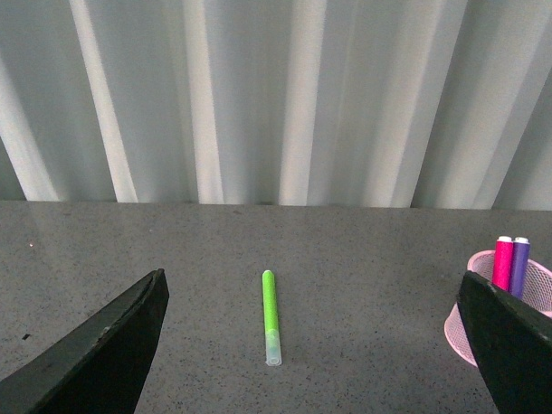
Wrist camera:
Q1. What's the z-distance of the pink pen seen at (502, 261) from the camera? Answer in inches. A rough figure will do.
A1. about 14 in

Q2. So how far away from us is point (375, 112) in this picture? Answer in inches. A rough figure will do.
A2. about 24 in

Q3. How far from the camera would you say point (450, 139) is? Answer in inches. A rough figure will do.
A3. about 25 in

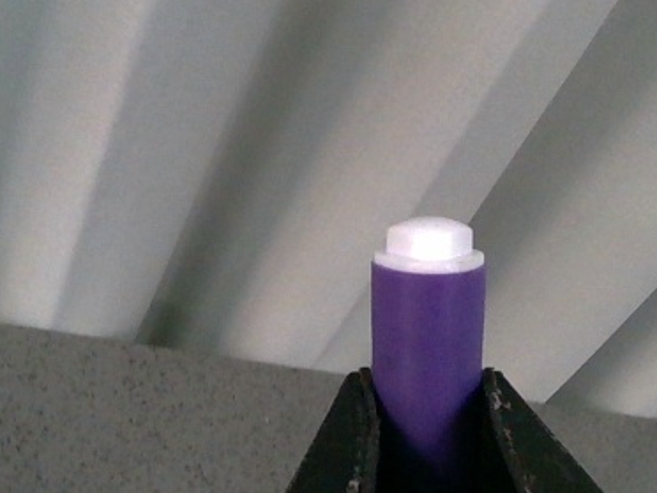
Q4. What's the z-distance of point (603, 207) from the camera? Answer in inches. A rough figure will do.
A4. about 17 in

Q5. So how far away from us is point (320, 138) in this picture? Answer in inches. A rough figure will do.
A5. about 15 in

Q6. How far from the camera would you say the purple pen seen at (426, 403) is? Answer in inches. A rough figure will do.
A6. about 3 in

